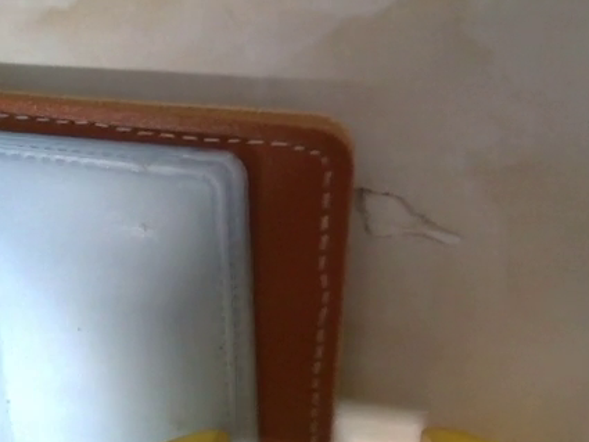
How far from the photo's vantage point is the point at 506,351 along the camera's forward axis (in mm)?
83

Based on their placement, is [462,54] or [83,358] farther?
[83,358]

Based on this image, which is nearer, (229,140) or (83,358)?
(229,140)

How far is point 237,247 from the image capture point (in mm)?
79

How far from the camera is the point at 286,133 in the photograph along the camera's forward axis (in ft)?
0.236

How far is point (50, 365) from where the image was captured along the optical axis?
0.097 m

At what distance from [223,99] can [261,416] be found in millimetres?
51

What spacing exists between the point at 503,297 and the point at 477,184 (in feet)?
0.060

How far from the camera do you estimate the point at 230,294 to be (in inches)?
3.24

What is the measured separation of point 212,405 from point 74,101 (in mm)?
52

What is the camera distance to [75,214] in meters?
0.084

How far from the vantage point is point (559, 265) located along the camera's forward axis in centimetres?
7.6

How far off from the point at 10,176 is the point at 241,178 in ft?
0.120

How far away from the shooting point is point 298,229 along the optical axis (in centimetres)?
7.6

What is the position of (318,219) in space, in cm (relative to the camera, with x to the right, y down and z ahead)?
(0.3, 0.0, 7.5)

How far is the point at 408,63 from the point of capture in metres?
0.071

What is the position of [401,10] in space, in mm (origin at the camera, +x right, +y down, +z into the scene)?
(13, -26, 69)

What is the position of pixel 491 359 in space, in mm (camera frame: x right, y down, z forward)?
(31, 22, 84)

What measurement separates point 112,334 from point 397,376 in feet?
0.156

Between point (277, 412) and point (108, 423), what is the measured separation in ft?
0.108
